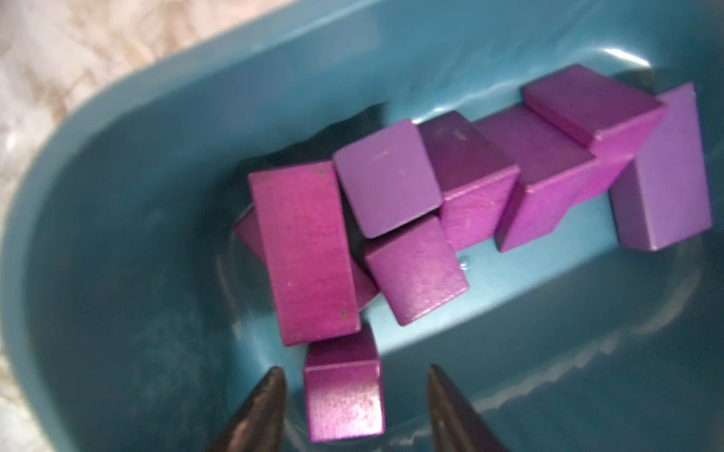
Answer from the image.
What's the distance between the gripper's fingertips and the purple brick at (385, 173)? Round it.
Roughly 7 centimeters.
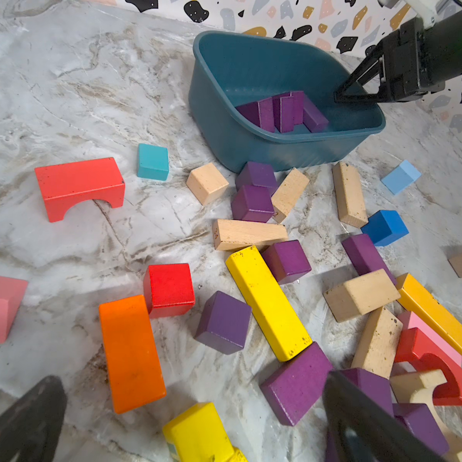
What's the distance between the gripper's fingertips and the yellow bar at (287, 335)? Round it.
Roughly 13 centimeters.
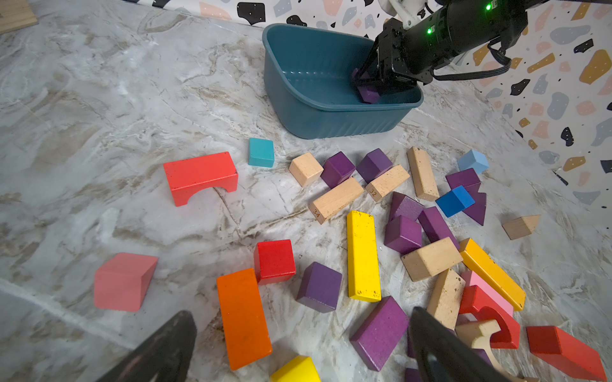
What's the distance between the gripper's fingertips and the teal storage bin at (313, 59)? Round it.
Roughly 37 centimeters.
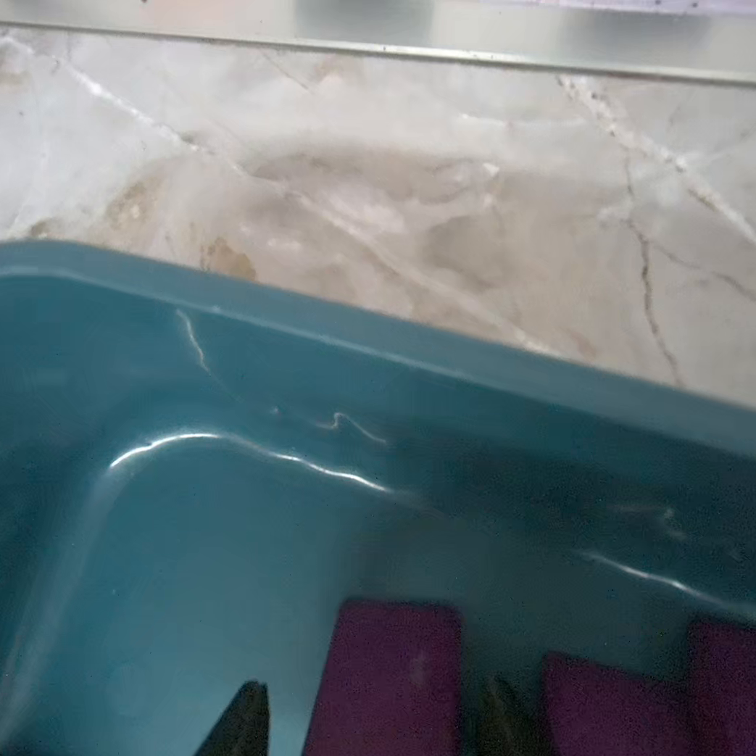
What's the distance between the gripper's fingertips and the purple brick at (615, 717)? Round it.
Roughly 5 centimeters.
